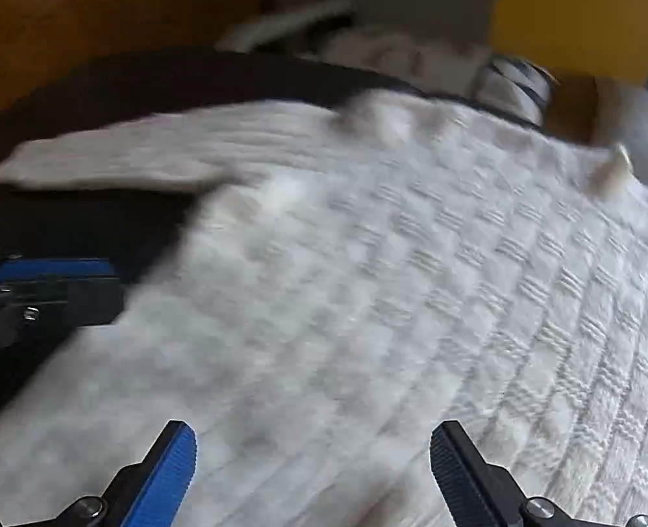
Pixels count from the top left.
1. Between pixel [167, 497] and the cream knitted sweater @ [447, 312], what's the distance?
about 134 millimeters
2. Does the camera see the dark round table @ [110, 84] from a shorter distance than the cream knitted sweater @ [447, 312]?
no
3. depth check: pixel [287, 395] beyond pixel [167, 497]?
yes
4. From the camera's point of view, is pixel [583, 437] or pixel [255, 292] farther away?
pixel [255, 292]
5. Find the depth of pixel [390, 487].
about 120 millimeters
